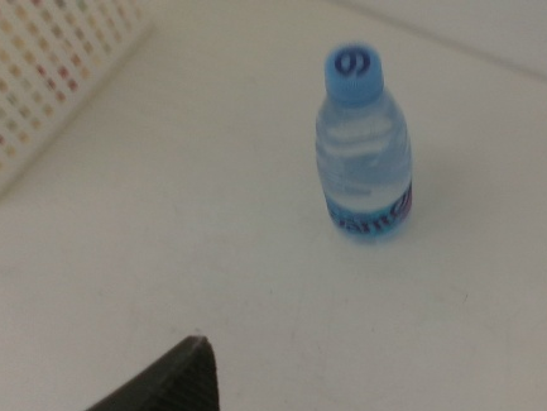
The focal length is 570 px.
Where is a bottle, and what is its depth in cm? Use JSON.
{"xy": [363, 137], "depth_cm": 32.0}
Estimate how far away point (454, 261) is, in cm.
43.9
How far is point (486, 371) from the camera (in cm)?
39.5
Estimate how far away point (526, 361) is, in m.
0.397
